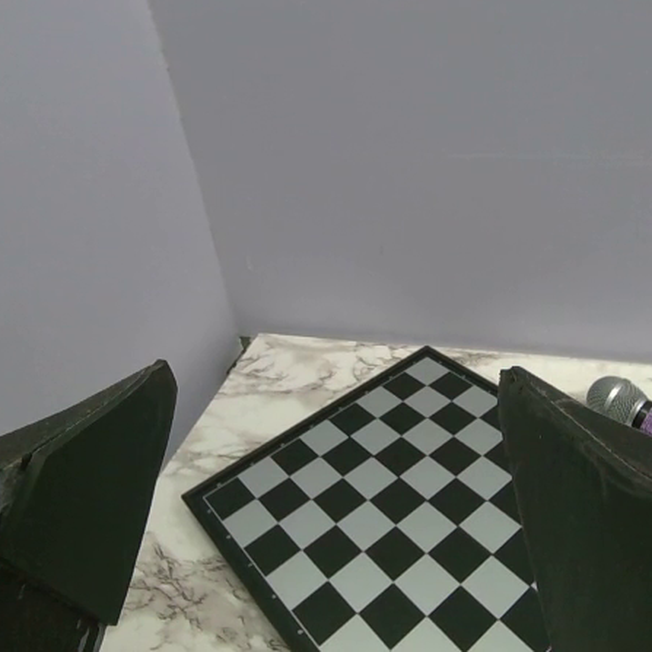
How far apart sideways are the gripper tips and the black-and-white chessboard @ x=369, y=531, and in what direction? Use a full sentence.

For the fingers to line up with the black-and-white chessboard, the hand should shift 1.6 cm right.

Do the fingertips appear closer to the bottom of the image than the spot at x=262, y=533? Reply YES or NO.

NO.

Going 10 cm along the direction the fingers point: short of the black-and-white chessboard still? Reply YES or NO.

NO

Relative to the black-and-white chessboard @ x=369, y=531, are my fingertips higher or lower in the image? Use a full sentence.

The fingertips are higher in the image.

